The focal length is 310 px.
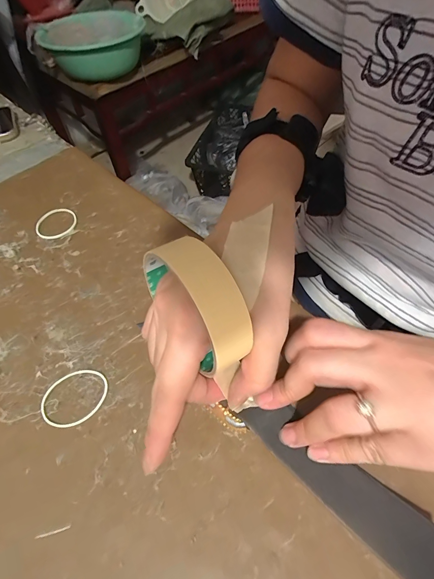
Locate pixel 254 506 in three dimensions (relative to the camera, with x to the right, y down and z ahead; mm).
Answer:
(21, 125, 186)

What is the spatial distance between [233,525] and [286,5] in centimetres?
35.6

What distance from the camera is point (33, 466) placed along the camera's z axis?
0.198 meters

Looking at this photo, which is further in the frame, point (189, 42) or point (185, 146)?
point (185, 146)

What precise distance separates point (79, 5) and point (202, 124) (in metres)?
0.793

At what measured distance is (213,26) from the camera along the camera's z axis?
1.077 meters

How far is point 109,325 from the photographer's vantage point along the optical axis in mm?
252

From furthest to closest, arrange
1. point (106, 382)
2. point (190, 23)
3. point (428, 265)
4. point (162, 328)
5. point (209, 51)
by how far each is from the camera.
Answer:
point (209, 51) → point (190, 23) → point (428, 265) → point (106, 382) → point (162, 328)

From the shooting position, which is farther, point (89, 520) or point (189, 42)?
point (189, 42)

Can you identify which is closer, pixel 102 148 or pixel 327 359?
pixel 327 359

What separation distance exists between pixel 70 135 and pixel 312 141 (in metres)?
1.579

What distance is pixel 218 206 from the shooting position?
119.0 cm

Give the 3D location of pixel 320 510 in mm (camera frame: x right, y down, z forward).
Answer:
(59, 125, 184)

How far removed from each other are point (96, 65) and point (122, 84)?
0.127 metres

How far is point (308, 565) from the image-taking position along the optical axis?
0.171 meters

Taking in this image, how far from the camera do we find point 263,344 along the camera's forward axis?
177mm

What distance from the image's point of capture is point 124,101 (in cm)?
106.4

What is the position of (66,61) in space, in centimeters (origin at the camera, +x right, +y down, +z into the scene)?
(-41.7, -63.3, 83.6)

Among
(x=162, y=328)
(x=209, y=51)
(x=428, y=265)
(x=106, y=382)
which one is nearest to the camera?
(x=162, y=328)

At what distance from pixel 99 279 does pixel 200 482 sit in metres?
0.176

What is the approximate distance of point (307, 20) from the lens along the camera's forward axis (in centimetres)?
23.3

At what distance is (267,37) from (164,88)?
2.031 feet

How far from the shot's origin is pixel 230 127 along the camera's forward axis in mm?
1347
